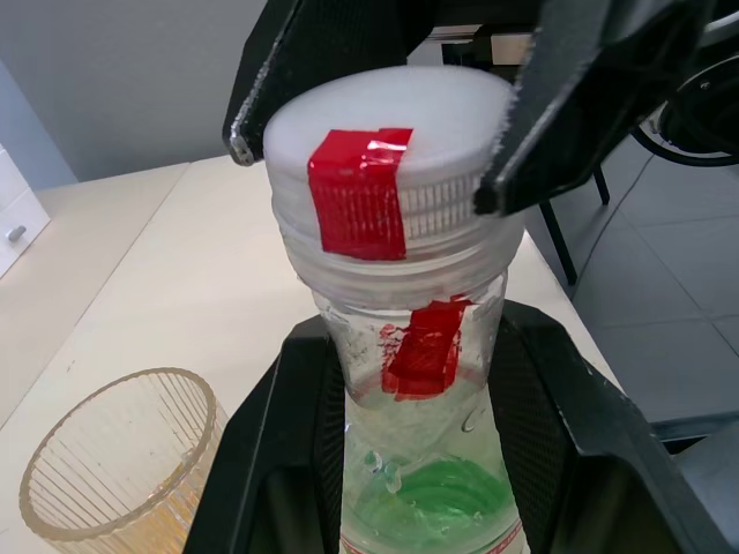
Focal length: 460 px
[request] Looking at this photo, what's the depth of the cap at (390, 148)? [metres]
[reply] Roughly 0.055m.
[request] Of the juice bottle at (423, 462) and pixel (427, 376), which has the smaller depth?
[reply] Pixel (427, 376).
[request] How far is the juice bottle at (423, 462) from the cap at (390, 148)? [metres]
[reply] Roughly 0.072m.
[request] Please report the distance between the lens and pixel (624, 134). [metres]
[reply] Roughly 0.061m.
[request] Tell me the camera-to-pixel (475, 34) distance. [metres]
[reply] Roughly 0.106m.
